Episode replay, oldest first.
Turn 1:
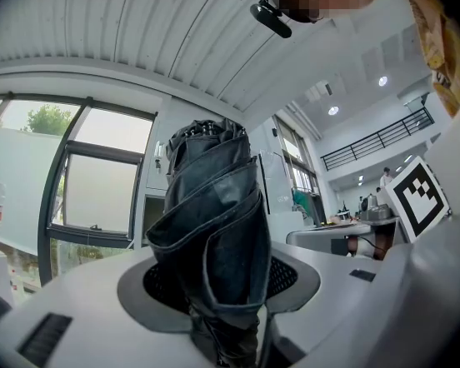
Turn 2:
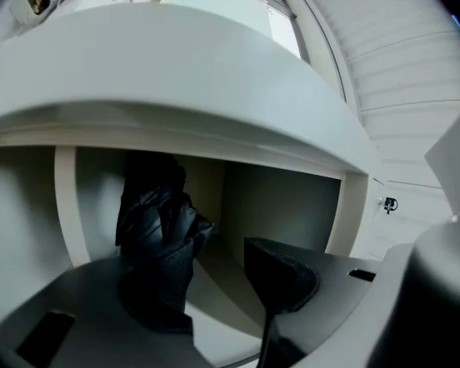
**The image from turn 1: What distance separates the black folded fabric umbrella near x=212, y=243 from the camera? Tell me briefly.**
Maybe 7 cm.

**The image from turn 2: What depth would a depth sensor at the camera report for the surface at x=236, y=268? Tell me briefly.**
The camera is 29 cm from the surface at x=236, y=268.

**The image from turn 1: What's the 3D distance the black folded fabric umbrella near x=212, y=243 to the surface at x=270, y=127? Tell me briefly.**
approx 306 cm

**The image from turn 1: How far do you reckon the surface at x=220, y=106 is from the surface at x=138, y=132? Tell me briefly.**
Roughly 117 cm.

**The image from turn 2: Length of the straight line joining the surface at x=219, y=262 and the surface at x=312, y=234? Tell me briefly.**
~26 cm

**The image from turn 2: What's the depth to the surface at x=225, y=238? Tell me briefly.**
Looks like 39 cm.

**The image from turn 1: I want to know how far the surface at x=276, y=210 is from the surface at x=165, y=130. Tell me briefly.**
I get 117 cm.

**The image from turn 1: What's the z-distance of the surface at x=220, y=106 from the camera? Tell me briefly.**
Somewhere near 163 cm.

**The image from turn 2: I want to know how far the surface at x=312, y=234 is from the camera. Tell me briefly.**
About 15 cm.

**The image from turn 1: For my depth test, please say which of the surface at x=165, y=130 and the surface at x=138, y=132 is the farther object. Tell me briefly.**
It would be the surface at x=138, y=132.

